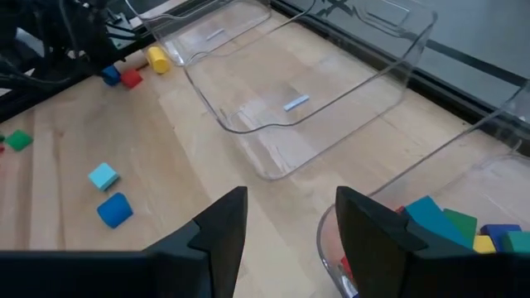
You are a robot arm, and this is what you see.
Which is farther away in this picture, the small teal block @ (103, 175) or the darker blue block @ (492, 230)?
The small teal block.

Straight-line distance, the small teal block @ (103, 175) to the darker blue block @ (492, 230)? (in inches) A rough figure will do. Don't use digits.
Eighteen inches.

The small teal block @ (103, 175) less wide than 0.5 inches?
No.

